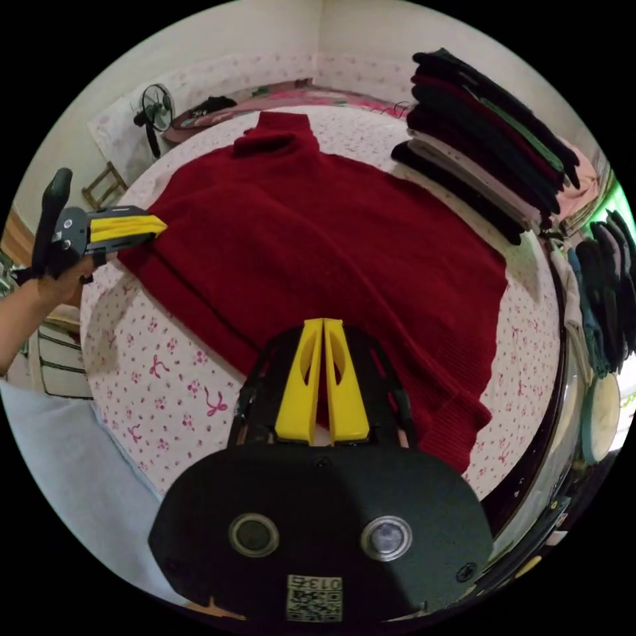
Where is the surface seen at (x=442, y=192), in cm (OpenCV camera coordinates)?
(26.9, -28.6, 29.3)

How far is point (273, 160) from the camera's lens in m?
0.27

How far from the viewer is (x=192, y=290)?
0.18 meters

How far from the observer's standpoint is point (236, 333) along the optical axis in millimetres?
176

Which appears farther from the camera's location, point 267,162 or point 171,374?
point 267,162

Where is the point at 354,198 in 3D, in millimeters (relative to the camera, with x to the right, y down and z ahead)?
(52, -188, 240)

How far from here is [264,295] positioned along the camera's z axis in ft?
0.60

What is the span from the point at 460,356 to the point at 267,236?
266 mm

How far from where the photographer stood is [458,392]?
0.17 metres

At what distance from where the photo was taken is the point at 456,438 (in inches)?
6.14

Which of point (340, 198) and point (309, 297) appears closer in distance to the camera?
point (309, 297)

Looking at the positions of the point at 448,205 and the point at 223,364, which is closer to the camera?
the point at 223,364

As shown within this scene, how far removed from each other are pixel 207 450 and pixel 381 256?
303mm

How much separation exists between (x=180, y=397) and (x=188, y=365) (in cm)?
3.9

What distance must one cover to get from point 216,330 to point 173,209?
21.8cm

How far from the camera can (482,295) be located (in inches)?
8.18

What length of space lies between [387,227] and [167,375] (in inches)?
13.43

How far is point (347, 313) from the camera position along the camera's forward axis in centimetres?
18.0

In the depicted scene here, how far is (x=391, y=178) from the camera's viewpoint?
26.5 cm

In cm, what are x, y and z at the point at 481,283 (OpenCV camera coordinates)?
(24.4, -5.9, 21.2)

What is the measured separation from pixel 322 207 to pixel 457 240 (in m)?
0.22
